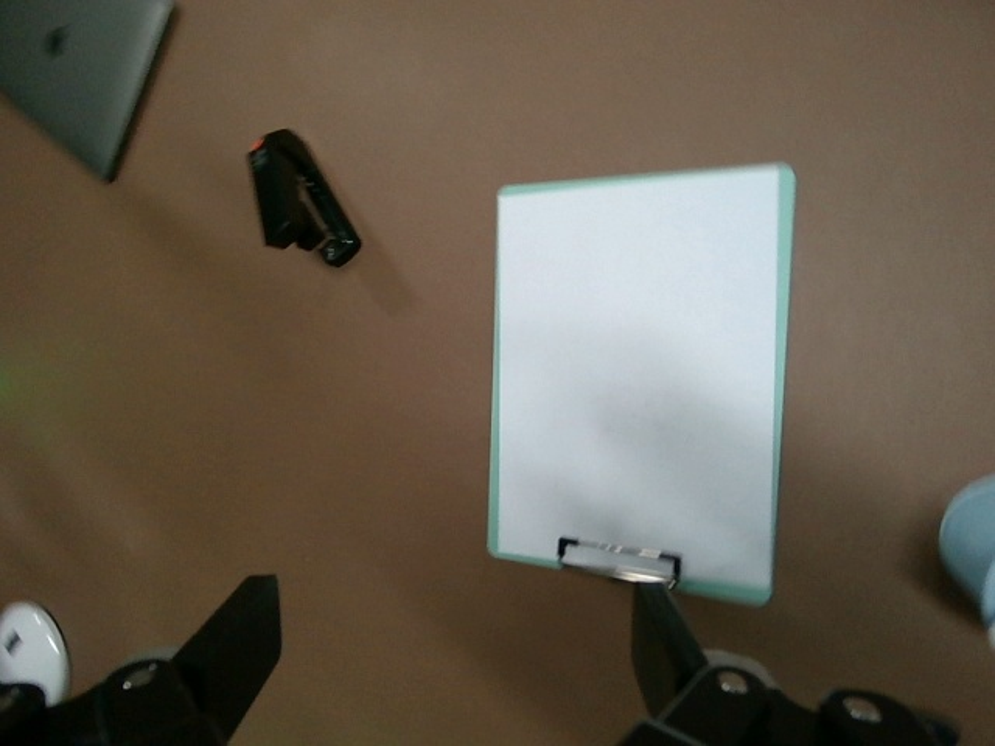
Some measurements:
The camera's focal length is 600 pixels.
Quick one: fingertip distance to the clipboard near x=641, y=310?

It measures 33.2 centimetres.

